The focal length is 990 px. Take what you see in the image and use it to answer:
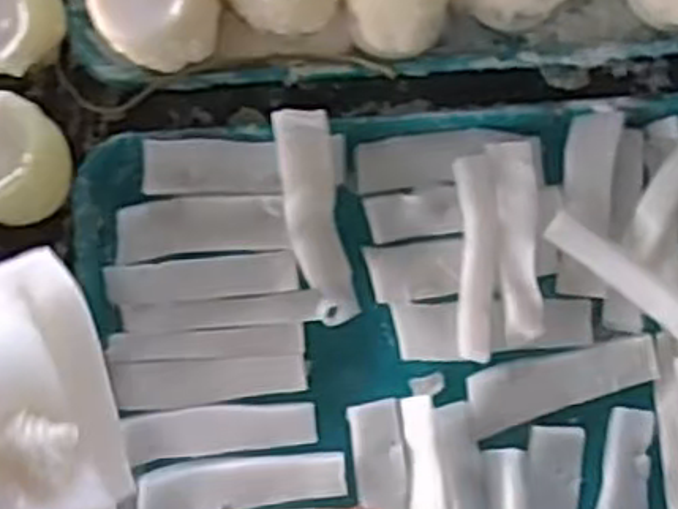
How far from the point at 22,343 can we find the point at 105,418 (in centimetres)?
4.3

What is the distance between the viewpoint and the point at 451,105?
0.648 m

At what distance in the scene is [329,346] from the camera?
617 mm

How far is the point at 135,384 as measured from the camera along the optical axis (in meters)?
0.610

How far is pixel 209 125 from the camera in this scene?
0.653 metres

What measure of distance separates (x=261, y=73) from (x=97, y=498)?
332 millimetres

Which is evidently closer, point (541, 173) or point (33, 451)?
point (33, 451)

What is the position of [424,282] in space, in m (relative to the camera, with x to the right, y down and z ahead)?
(0.053, 0.017, 0.616)

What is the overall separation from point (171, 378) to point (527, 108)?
0.915ft

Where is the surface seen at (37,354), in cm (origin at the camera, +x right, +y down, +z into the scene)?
(-11.6, 3.9, 38.8)

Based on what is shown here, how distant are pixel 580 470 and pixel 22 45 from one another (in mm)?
420

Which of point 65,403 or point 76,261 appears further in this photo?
point 76,261

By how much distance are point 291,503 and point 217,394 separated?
81 millimetres

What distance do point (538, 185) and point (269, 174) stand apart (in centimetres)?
16.7

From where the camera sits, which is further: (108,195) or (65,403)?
(108,195)

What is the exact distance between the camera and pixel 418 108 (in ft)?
2.135

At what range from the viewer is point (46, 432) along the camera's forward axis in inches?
14.88

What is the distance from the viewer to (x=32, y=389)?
1.258 feet

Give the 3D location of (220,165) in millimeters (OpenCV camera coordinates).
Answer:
(-74, -56, 625)

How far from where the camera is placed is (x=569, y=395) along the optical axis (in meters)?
0.606

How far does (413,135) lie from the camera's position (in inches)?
24.99
